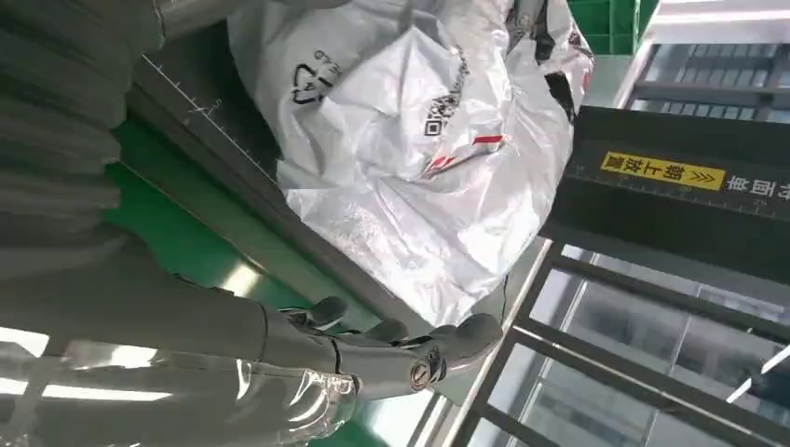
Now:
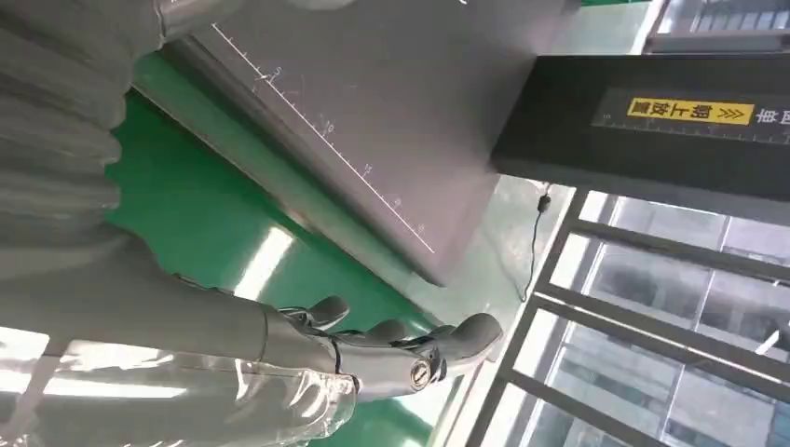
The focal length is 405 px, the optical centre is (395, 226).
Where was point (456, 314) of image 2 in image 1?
hidden
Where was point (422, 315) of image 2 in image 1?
hidden
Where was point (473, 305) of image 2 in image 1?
hidden
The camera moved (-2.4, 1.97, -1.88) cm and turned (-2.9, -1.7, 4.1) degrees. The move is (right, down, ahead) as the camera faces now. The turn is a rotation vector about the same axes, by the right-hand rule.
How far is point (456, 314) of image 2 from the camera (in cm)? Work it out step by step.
Match in image 1: hidden, so can't triangulate
Depth by eye ≈ 52.6 cm
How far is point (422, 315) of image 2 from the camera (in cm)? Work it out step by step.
Match in image 1: hidden, so can't triangulate
Depth by eye ≈ 46.8 cm
